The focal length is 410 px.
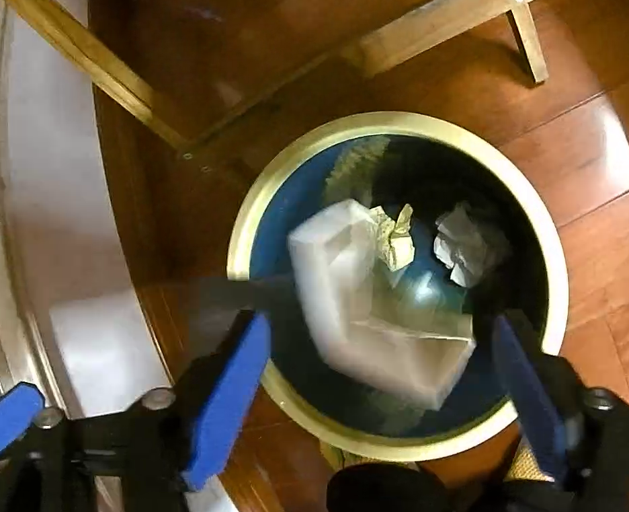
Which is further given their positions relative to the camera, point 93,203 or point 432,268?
point 93,203

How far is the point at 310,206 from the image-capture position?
0.353 meters

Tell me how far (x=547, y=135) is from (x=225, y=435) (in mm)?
477

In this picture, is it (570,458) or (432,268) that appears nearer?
(570,458)

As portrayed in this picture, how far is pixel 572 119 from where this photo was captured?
0.401 metres

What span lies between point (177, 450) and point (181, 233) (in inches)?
25.30

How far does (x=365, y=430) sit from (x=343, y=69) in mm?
329

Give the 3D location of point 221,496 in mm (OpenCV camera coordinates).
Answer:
(-174, 411, 608)

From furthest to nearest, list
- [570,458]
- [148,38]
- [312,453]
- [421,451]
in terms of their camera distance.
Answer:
[148,38], [312,453], [421,451], [570,458]

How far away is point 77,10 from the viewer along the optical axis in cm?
74.5

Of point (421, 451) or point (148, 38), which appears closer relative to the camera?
point (421, 451)

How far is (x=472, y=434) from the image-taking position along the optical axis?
242mm

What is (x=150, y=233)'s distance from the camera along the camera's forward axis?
0.709m

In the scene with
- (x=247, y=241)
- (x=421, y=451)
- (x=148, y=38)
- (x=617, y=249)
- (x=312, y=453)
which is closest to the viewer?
(x=421, y=451)

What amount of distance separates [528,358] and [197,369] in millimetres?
84

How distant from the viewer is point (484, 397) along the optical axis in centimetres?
28.2

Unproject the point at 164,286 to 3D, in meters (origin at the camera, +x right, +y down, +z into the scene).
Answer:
(-0.267, 0.059, 0.698)

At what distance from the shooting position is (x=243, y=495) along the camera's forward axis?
63.6cm

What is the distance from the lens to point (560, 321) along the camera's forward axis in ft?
0.720

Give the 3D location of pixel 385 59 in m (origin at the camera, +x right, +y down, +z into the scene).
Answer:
(0.065, -0.192, 0.367)

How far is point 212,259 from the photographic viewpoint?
0.655 meters

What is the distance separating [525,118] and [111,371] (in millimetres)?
662

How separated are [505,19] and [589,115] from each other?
169mm
